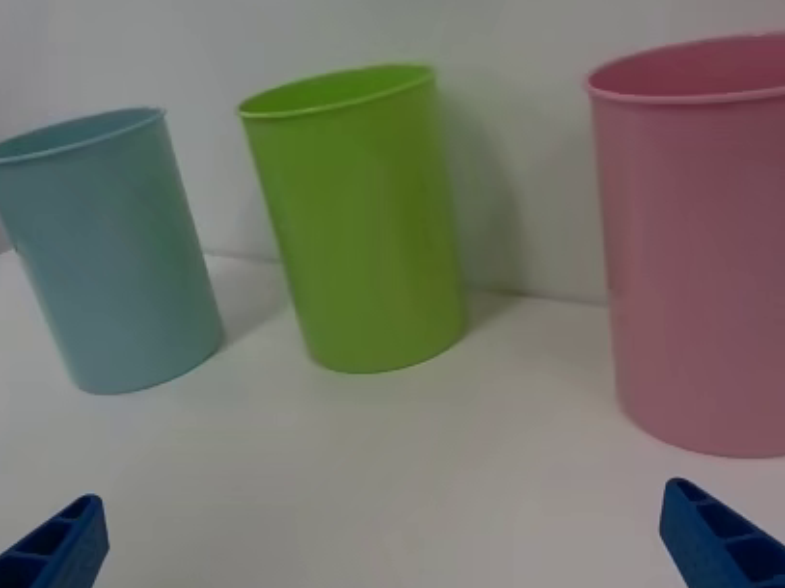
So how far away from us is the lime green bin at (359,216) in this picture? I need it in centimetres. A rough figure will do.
55cm.
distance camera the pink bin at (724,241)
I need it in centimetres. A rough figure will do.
38cm.
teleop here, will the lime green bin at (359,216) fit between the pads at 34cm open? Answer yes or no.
Yes.
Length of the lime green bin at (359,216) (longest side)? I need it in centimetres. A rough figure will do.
25cm.
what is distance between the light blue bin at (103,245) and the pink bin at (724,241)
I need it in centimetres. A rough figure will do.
45cm.
